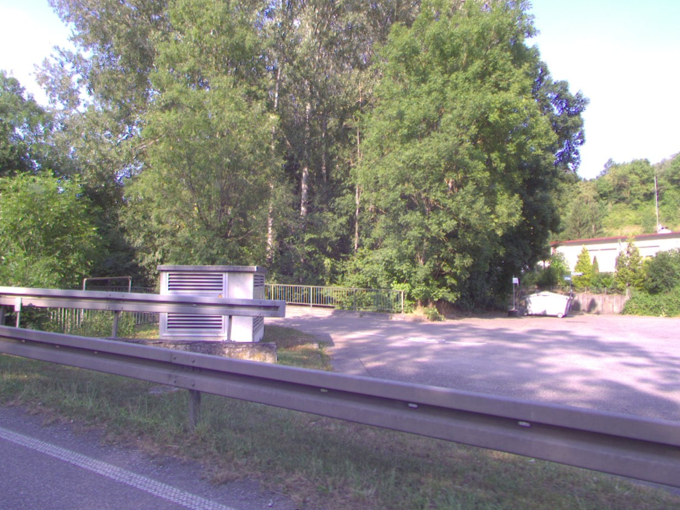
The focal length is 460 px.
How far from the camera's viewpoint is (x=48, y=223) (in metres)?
14.5

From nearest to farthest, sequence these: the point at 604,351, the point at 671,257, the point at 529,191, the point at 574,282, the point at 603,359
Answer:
the point at 603,359 < the point at 604,351 < the point at 529,191 < the point at 671,257 < the point at 574,282

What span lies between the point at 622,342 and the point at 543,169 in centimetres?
1204

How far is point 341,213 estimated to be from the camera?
3106cm

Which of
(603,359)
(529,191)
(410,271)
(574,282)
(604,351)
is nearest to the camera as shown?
(603,359)

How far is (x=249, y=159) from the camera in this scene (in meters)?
12.6

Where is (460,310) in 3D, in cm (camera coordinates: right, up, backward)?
(662, -291, -2555)

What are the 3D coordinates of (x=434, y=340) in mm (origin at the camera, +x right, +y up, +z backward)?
(2954, -2570, -14482)

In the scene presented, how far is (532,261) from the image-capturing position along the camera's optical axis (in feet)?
92.8

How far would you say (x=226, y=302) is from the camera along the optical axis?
8197 millimetres

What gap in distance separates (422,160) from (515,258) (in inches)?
413

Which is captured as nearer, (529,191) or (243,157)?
(243,157)

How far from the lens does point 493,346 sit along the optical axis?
13513 mm

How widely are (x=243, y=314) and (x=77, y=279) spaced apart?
978 centimetres

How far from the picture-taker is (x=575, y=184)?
28.1 metres

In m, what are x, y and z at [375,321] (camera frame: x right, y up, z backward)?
(1.51, -2.69, -19.47)

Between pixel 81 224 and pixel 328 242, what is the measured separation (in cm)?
1954

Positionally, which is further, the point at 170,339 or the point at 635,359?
the point at 635,359

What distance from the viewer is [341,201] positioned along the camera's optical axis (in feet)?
102

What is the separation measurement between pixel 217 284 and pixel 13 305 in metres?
3.74

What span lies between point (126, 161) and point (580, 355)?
28.4 metres

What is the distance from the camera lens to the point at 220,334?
9.80 m

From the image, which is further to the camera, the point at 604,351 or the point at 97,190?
the point at 97,190
